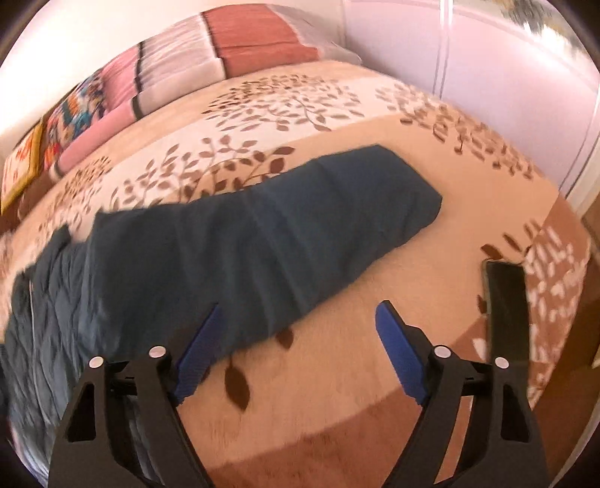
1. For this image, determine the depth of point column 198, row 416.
about 135 millimetres
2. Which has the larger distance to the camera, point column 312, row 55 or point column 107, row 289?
point column 312, row 55
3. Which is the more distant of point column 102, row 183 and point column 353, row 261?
point column 102, row 183
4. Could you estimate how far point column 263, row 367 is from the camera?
about 156 millimetres
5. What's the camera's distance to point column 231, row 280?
about 184 millimetres
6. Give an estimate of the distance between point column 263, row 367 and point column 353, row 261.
about 109 millimetres
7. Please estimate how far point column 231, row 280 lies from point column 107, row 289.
about 116 millimetres
